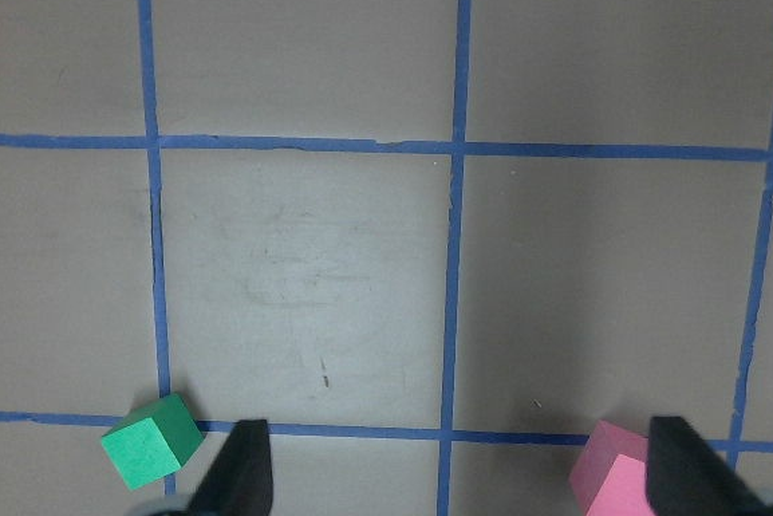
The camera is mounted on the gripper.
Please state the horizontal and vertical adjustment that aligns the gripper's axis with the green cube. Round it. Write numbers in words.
Twenty-two centimetres to the left / fifteen centimetres down.
